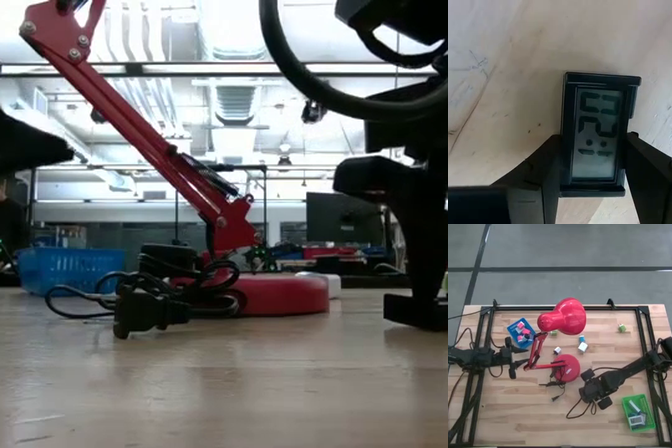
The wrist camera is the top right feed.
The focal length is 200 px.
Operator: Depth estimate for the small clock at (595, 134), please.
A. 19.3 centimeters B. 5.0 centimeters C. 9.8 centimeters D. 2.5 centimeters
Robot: C
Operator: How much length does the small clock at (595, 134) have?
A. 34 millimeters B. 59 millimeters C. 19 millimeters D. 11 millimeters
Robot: B
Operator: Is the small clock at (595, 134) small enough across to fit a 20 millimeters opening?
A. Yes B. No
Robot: B
